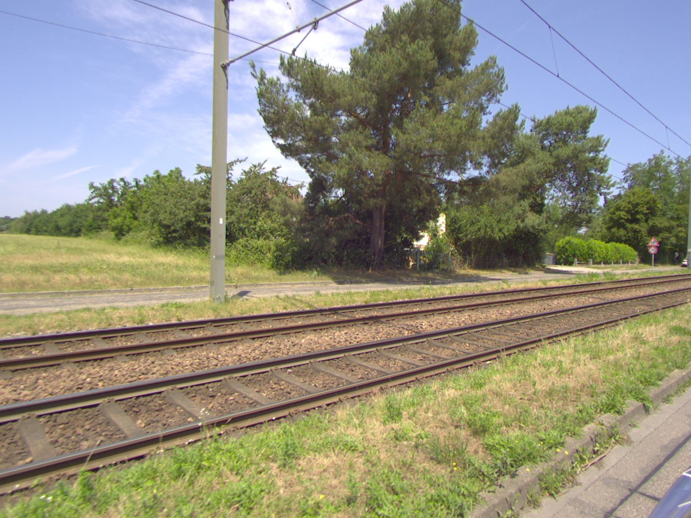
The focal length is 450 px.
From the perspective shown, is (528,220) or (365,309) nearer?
(365,309)

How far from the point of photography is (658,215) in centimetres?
6002

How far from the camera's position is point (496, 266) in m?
35.7

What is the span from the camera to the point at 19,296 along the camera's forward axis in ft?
43.9

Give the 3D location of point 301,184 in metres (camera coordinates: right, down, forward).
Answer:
(-3.62, -5.85, 36.80)

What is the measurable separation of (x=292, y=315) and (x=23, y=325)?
212 inches

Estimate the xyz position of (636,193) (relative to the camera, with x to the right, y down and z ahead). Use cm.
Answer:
(3877, -842, 6101)

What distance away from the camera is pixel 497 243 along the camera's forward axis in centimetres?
3469

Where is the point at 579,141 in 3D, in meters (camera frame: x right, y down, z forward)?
(18.66, -9.05, 36.28)

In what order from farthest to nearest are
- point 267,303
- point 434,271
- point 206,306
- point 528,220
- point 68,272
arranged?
point 528,220 → point 434,271 → point 68,272 → point 267,303 → point 206,306

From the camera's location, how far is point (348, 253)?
87.1ft

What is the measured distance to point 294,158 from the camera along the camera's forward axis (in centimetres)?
2165

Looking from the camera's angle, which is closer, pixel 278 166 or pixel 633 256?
pixel 278 166

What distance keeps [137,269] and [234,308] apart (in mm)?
9872

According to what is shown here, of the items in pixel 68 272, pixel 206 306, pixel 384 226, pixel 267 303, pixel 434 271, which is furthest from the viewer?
pixel 434 271

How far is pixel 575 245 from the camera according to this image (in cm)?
4956

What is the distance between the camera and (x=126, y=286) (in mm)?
15847

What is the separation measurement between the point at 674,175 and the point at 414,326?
72.4m

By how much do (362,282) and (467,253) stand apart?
13886 mm

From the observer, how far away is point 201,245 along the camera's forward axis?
37594 mm

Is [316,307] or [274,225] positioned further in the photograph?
[274,225]

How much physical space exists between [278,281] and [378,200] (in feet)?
18.9

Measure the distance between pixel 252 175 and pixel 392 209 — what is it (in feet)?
40.9
